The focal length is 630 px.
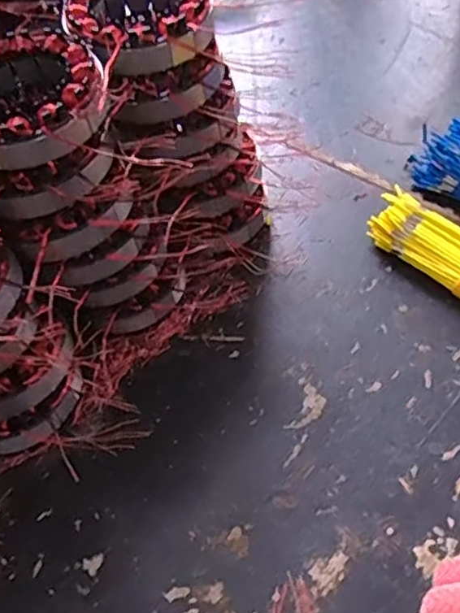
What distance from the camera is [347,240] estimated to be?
1.604 feet

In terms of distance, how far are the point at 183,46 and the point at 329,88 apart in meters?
0.307

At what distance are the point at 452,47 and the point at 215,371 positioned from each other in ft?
1.494

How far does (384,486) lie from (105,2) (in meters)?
0.336

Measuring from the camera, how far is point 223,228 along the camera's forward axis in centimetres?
47.4

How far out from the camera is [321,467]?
0.372 m

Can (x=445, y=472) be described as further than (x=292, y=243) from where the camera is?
No

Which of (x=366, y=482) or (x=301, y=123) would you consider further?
(x=301, y=123)

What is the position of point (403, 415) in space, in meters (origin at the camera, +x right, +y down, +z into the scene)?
(0.107, 0.067, 0.389)

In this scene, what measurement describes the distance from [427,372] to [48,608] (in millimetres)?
263

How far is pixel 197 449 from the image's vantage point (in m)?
0.392

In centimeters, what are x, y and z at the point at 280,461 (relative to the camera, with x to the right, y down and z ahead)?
(3.0, 9.3, 38.0)

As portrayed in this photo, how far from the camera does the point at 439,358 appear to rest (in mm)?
411

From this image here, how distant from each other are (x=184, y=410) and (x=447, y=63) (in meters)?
0.456

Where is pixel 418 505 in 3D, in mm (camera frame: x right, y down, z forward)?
(104, 110, 352)

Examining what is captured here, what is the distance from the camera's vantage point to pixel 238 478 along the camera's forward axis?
376mm

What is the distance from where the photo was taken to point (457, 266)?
43.3cm

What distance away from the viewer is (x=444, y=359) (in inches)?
16.15

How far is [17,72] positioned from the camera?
13.95 inches

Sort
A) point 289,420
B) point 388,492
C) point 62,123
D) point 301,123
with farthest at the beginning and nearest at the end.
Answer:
point 301,123, point 289,420, point 388,492, point 62,123

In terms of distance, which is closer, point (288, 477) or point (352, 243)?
point (288, 477)

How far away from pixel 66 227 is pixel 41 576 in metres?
0.196

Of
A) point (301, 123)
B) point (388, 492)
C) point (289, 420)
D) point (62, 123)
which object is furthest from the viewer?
point (301, 123)
